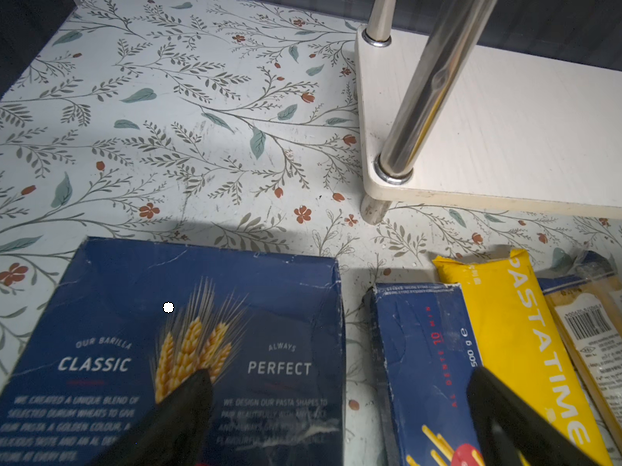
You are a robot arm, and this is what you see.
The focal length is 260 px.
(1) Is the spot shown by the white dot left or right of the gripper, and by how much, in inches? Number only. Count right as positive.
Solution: -3.3
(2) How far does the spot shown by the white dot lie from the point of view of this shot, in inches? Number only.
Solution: 5.1
